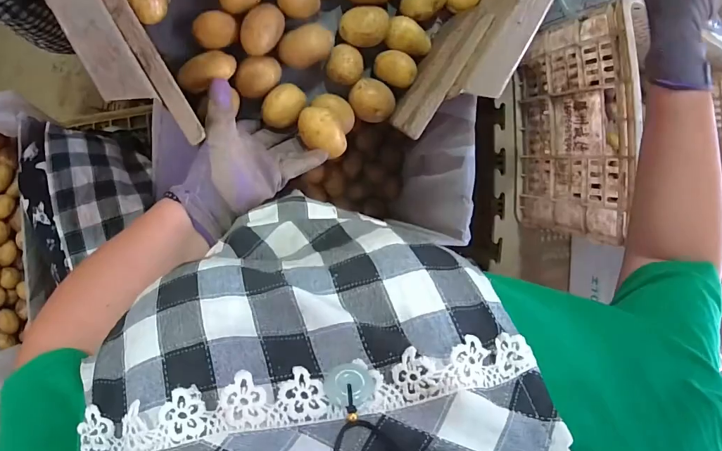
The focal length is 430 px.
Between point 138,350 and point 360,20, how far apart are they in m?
0.36

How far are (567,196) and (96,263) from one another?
24.82 inches

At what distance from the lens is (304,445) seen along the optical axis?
0.559 feet

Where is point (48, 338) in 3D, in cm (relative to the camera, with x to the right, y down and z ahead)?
(-21.1, 7.8, 23.2)

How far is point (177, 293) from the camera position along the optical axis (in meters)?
0.23

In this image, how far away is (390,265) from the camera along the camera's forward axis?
0.800ft

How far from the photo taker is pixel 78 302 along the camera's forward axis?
255 mm

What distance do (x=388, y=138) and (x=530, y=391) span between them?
0.69 meters

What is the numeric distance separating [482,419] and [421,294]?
76 millimetres

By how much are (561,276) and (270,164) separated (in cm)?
65.5

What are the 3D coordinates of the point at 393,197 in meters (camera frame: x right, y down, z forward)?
(0.063, -0.054, 0.839)

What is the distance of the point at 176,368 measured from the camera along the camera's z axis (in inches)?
7.42

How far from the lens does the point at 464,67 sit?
1.287 feet

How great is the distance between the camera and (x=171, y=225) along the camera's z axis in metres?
0.32

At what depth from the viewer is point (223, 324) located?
0.21 m

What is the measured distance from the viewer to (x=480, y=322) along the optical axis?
0.22 m

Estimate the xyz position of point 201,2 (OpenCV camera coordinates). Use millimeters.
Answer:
(-157, -233, 383)
